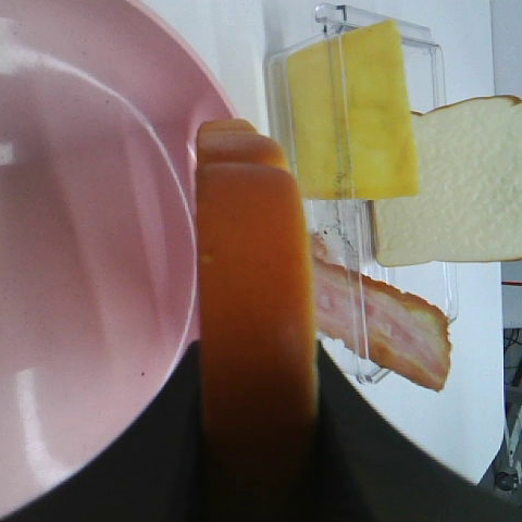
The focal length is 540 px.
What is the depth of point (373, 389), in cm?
40.1
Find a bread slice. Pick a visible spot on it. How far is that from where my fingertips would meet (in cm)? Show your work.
Where the fingertips would meet: pixel (250, 378), depth ~ 12.1 cm
Bread slice: pixel (508, 163), depth ~ 32.8 cm
Ahead = object depth - fingertip depth = 32.8 - 12.1 = 20.7 cm
Right of the fingertips ~ 15.6 cm
Down from the fingertips ~ -7.6 cm
Total distance = sqrt(ahead**2 + right**2 + down**2) = sqrt(20.7**2 + 15.6**2 + (-7.6)**2) = 27.0 cm
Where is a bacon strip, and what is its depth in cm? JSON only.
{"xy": [407, 326], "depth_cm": 25.8}
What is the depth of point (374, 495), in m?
0.06
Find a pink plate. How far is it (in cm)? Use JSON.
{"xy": [53, 113], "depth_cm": 19.6}
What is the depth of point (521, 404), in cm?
296.7
